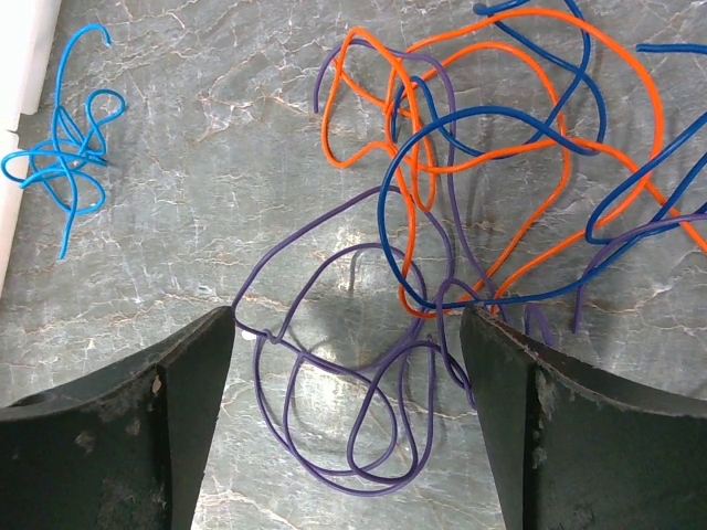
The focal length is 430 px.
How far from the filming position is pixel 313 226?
0.544 ft

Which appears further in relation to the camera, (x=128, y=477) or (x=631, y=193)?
(x=631, y=193)

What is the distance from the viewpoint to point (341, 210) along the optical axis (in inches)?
6.24

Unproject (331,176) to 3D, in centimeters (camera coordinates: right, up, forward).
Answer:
(-0.8, 3.7, 17.7)

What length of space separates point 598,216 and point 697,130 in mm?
38

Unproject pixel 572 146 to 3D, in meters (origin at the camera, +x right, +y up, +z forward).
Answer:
(0.075, 0.041, 0.145)

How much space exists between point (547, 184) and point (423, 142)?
47 millimetres

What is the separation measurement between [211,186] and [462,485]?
163mm

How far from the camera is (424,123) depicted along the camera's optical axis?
163mm

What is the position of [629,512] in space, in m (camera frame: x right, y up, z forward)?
(0.043, -0.038, 0.066)

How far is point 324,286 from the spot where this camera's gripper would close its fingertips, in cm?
3.3

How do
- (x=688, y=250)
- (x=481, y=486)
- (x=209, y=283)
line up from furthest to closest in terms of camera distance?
(x=209, y=283)
(x=481, y=486)
(x=688, y=250)

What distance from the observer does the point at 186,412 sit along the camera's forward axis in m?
0.11

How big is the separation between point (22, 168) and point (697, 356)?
310mm

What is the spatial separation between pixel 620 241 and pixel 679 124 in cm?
4.0

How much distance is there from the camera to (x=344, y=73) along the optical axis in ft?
0.56

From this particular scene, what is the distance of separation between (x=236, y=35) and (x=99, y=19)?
0.280ft

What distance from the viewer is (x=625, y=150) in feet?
0.46

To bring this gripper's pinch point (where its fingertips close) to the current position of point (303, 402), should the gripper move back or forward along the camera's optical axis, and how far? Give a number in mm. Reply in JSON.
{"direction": "forward", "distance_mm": 34}

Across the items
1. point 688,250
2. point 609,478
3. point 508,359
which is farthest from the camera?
point 688,250

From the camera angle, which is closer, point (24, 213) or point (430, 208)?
point (430, 208)

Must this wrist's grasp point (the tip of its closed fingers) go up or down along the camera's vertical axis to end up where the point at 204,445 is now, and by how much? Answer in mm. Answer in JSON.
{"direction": "down", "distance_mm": 32}

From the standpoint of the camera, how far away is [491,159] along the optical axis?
15.4 centimetres

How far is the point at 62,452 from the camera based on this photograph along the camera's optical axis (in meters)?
0.06

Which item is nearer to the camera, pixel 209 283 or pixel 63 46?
pixel 209 283

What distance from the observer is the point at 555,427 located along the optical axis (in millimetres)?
83

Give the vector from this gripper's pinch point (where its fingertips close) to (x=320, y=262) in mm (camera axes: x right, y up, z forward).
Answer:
(-10, 20, 30)
